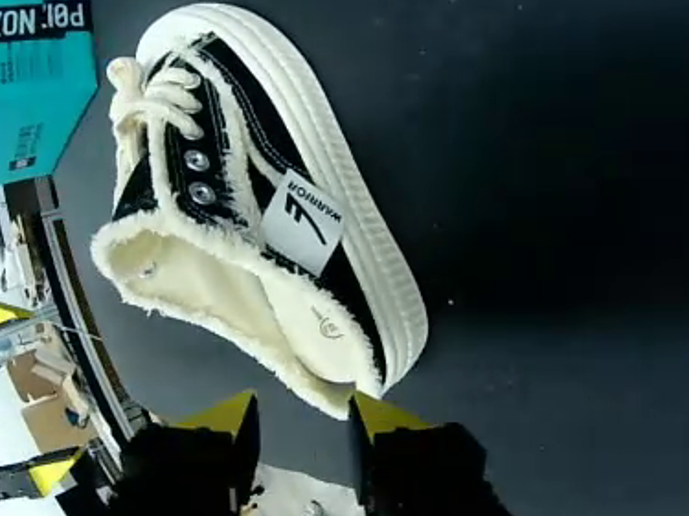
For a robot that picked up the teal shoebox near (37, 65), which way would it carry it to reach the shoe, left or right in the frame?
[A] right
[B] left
A
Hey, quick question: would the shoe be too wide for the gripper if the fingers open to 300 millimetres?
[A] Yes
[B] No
B
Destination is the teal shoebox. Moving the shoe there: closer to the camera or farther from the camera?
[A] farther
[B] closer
A
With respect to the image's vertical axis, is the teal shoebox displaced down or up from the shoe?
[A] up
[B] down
A
